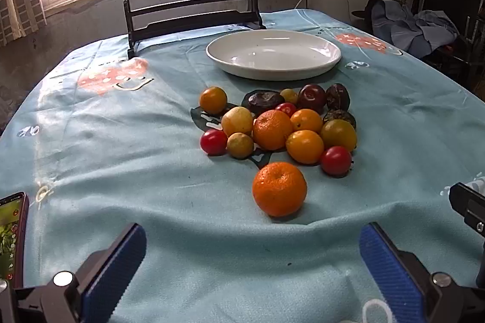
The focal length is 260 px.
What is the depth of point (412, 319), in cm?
5.8
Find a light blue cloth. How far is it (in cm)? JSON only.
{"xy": [248, 320], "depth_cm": 13.6}
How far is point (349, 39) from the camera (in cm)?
59.4
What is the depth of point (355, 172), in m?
0.26
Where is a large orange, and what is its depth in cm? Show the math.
Pixel: (278, 187)
Edges: (254, 200), (303, 177)
Size in the image = sqrt((303 - 254)^2 + (200 - 177)^2) = 54 px
Physical size ≈ 4.4 cm
Distance = focal length * physical size / size in the image = 260 * 4.4 / 54 = 21.2 cm
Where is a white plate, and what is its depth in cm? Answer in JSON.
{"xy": [250, 54], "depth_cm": 52.4}
